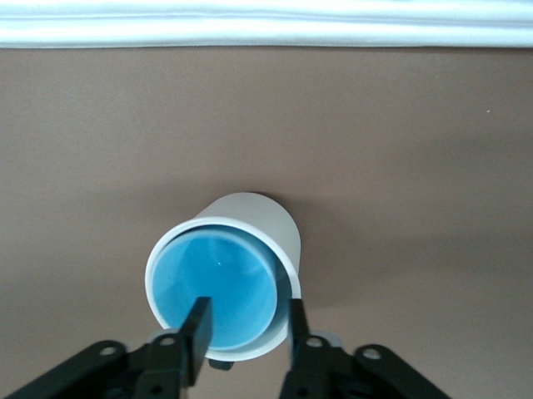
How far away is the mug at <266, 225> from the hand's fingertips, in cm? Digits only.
5.4

